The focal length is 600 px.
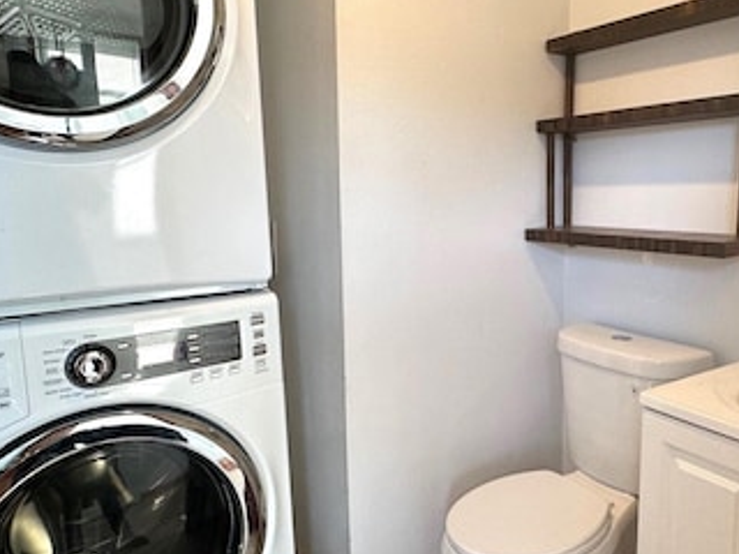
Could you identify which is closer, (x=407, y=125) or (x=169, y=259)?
(x=169, y=259)

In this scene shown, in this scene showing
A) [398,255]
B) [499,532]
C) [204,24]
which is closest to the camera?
[204,24]

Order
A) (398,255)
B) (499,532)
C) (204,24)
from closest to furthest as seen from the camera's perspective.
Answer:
(204,24) → (499,532) → (398,255)

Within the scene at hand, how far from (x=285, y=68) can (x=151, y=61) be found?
0.72 meters

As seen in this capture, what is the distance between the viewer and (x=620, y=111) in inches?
61.4

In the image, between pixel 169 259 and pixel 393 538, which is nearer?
pixel 169 259

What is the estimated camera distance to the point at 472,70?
168 centimetres

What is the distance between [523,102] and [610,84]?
0.88 feet

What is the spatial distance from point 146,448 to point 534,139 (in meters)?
1.34

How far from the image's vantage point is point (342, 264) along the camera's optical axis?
62.0 inches

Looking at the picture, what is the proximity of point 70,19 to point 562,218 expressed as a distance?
1.39 meters

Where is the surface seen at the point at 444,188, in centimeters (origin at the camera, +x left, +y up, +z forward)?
(-23, 25, 168)

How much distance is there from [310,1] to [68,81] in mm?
740

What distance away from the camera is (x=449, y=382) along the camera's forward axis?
5.76ft

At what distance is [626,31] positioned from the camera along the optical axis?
152 centimetres

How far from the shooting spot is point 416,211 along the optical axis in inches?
65.0

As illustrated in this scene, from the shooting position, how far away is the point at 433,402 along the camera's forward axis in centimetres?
174

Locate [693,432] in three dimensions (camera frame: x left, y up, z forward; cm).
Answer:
(-61, -29, 105)

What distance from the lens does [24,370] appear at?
3.48 feet

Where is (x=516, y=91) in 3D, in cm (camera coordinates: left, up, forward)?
(-46, 56, 176)

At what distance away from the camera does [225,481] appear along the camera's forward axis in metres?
1.23

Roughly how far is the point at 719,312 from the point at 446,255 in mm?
752

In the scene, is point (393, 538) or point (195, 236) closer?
point (195, 236)
